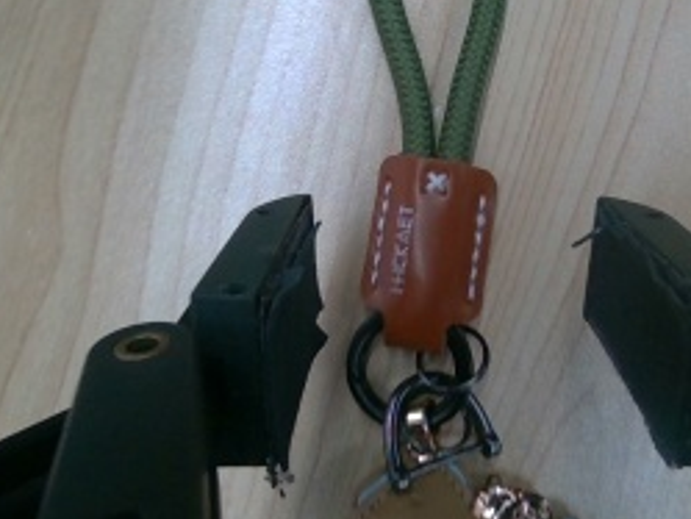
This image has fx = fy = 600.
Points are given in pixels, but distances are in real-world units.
> distance pixel (x=670, y=123) and pixel (x=584, y=112)
0.8 inches.
> Guess how far pixel (x=584, y=112) is from the lens.
5.2 inches.
> How far does the camera sit from pixel (x=223, y=117)?
5.4 inches.
> depth from camera for pixel (x=492, y=228)
5.0 inches.
> At what distance from the camera does pixel (x=670, y=123) appear?
5.1 inches.
